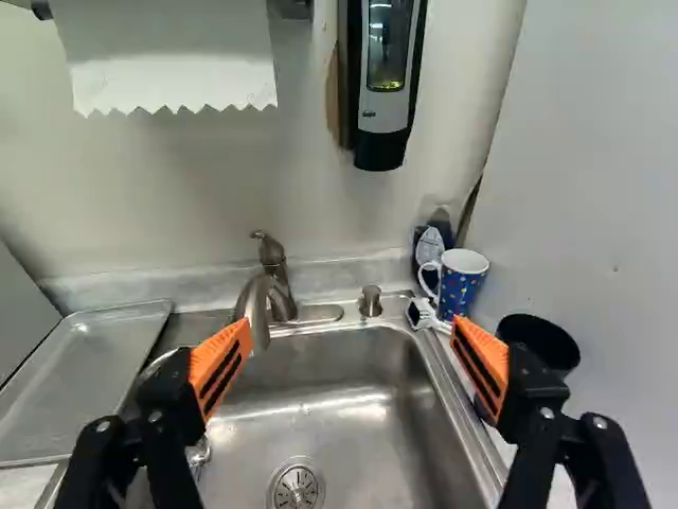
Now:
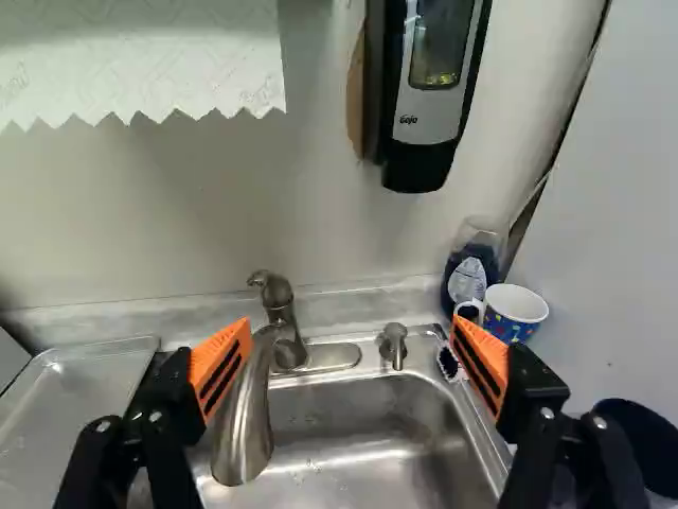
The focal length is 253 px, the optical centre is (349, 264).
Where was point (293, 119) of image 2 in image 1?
[284, 115]
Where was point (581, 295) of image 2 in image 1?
[509, 249]
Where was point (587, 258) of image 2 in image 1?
[512, 219]
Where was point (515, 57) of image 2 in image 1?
[455, 65]
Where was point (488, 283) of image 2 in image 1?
[445, 249]
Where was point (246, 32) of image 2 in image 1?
[251, 55]
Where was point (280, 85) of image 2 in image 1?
[273, 88]
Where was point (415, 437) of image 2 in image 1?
[388, 381]
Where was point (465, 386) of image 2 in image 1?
[427, 332]
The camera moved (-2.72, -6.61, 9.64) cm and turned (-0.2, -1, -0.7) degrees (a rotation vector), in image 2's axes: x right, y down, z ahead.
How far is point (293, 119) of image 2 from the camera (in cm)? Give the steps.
Same point in image 1: (284, 115)
Lens distortion: small
With the camera's turn undone = (284, 115) rotated by (0.2, 1, 0.7) degrees = (290, 114)
Shift in y = 114 - 119 = -5 px, too small to triangulate
Estimated depth: about 34.7 cm
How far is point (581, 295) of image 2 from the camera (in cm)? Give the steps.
Same point in image 1: (509, 249)
Lens distortion: small
With the camera's turn undone = (509, 249) rotated by (0.2, 1, 0.7) degrees = (515, 250)
Shift in x = 515 - 581 = -66 px
Pixels from centre = 515 - 349 = 166 px
Depth = (focal length * move right - pixels from centre * move ahead) / shift = (253 * (-2.72) - 166 * 9.64) / (-66) = (-688.16 - 1600.24) / (-66) = -2288.4 / (-66) = 34.7 cm
